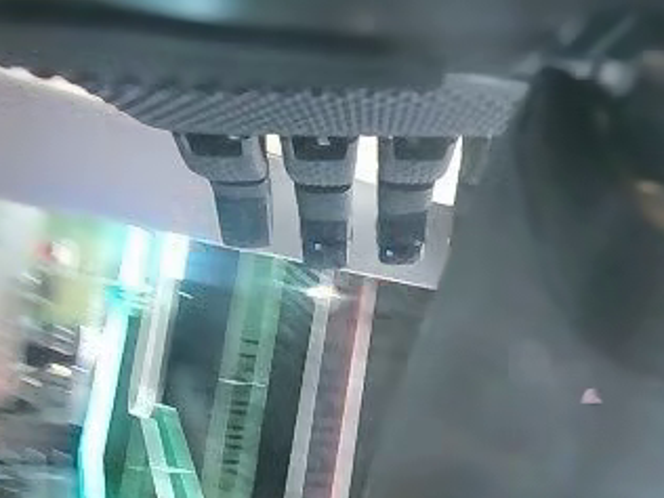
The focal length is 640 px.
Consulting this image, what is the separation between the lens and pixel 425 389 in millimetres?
62

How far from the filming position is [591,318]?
0.172 ft

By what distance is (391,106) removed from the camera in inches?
2.79

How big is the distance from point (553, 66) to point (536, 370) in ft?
0.088

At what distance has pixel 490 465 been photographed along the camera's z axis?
58 mm

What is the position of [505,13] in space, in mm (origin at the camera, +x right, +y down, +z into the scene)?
(14, -19, 52)

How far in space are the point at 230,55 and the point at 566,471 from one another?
4.8cm

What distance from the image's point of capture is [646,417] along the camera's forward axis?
5.3 centimetres

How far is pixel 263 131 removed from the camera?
9.6 centimetres

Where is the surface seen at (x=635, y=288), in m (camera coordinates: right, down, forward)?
(0.025, 0.003, 0.050)

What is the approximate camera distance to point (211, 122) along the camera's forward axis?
0.288 feet

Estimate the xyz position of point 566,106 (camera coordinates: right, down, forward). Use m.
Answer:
(0.019, -0.012, 0.052)

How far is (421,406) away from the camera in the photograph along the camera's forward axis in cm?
6.2

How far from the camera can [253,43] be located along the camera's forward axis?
2.28 inches
